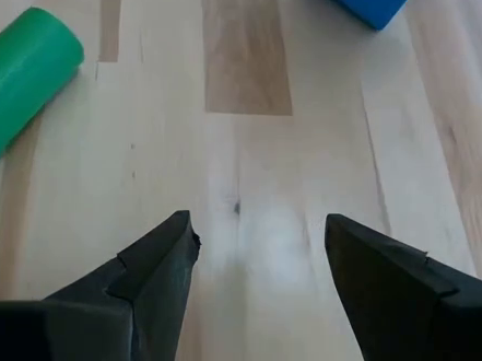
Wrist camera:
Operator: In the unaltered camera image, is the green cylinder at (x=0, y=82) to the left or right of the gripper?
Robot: left
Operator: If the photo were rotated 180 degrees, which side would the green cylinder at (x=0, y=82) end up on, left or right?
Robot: right
